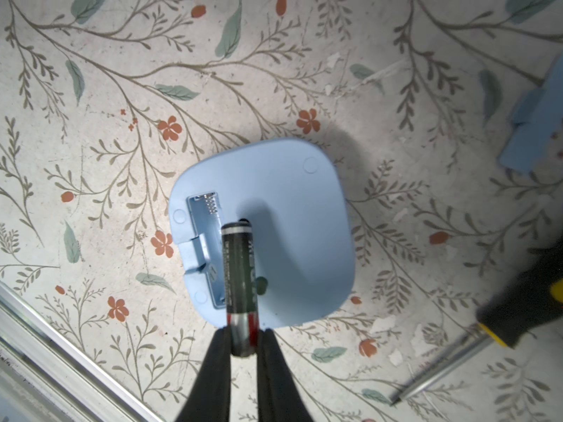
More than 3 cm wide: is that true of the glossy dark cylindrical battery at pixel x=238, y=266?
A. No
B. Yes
A
